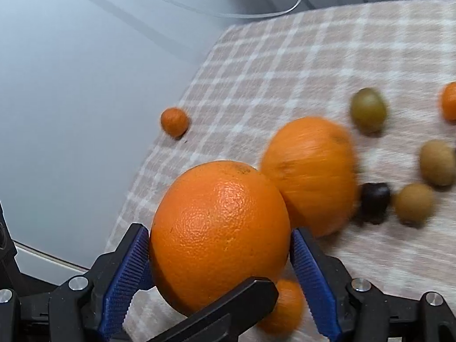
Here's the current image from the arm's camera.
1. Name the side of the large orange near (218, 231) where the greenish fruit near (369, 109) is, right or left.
Right.
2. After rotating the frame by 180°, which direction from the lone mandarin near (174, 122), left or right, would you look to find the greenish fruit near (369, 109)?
Left.
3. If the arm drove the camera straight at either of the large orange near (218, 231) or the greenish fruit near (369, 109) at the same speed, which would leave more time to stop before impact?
The greenish fruit.
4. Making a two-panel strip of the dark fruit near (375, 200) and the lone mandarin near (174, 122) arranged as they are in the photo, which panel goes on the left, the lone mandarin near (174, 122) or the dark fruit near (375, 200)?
The lone mandarin.
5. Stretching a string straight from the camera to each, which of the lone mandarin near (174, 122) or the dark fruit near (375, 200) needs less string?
The dark fruit.
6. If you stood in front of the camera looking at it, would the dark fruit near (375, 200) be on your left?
Yes.
